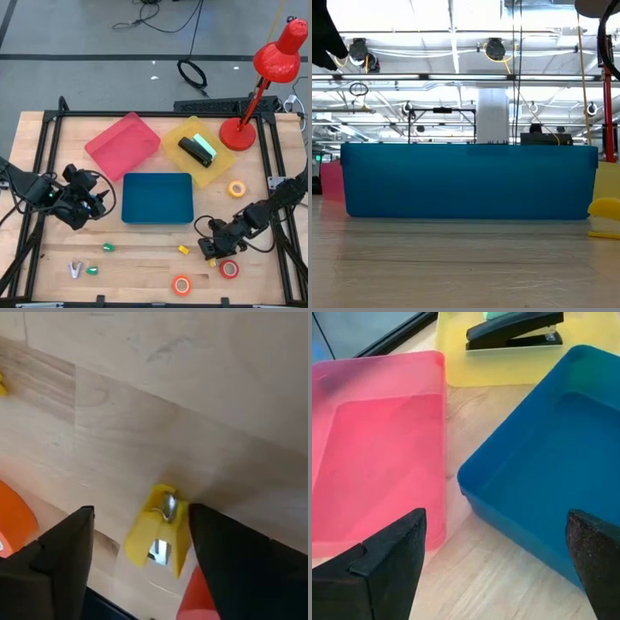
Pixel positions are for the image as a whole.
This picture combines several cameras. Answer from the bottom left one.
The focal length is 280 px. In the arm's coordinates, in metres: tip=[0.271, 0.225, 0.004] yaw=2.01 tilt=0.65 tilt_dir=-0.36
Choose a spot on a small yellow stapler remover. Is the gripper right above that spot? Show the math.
Small yellow stapler remover: at (159, 536)
Going straight down, the gripper lands at: (142, 515)
Offset right in the picture: about 0.009 m
Offset up in the picture: about 0.001 m
Picture right, in the arm's axes = (cos(yaw), sin(yaw)) = (cos(2.01), sin(2.01)) = (-0.425, 0.905)
Picture up, in the arm's axes = (-sin(yaw), cos(yaw)) = (-0.905, -0.425)
Move = offset right * picture right + offset up * picture up = 0.009 * (-0.425, 0.905) + 0.001 * (-0.905, -0.425) = (-0.005, 0.008) m
Target = tip + move = (0.271, 0.225) + (-0.005, 0.008) = (0.266, 0.233) m
Distance to move = sqrt((-0.005)^2 + 0.008^2) = 0.009 m
Lined up (within 0.02 m)? 0.009 < 0.02, so yes
